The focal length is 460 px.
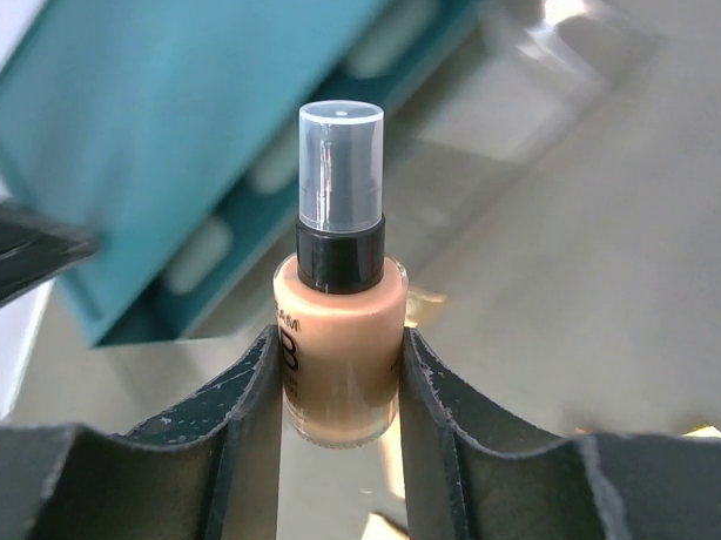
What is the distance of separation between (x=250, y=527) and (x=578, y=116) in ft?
1.17

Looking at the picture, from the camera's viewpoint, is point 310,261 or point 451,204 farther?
point 451,204

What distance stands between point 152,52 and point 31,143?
0.12 metres

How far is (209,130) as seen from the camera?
271 mm

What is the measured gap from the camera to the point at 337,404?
0.13m

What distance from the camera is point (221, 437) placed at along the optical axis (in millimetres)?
67

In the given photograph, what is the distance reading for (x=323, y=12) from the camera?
24.9cm

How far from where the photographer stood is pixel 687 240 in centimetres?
31.0

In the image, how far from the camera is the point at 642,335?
0.32m

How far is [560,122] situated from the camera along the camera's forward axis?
34.6cm

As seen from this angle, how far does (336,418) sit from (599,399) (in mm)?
264

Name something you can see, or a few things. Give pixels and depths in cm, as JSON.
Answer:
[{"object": "peach foundation bottle", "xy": [341, 343], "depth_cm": 11.8}]

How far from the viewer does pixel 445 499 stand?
0.07 metres

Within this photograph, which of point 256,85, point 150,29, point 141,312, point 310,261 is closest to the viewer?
point 310,261

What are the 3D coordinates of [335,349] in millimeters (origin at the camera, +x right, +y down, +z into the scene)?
(-7, 20, 119)

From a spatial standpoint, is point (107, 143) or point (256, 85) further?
point (107, 143)

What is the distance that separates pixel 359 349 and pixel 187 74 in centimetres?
23.9

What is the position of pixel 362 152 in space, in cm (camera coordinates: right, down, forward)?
(0.0, -2.7, 10.5)
